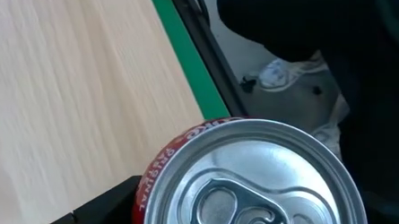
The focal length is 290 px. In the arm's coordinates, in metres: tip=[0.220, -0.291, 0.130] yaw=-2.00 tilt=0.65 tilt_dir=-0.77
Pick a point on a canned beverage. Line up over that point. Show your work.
Canned beverage: at (250, 213)
Where the gripper would land: (234, 191)
Gap right in the image ≈ -0.006 m, after correcting for the viewing angle (in raw pixels, the point is right of the landing spot)
Gap up in the image ≈ -0.008 m
Image right, in the arm's axes = (cos(yaw), sin(yaw)) = (cos(-2.00), sin(-2.00)) = (-0.416, -0.909)
Image up, in the arm's axes = (-sin(yaw), cos(yaw)) = (0.909, -0.416)
Move = gap right × image right + gap up × image up = -0.006 × (-0.416, -0.909) + (-0.008) × (0.909, -0.416) = (-0.005, 0.009) m
Target = tip + move = (0.220, -0.291) + (-0.005, 0.009) = (0.215, -0.282) m
Length of the move = √((-0.005)² + 0.009²) = 0.010 m
Lined up to begin with (within 0.02 m)? 0.010 < 0.02, so yes
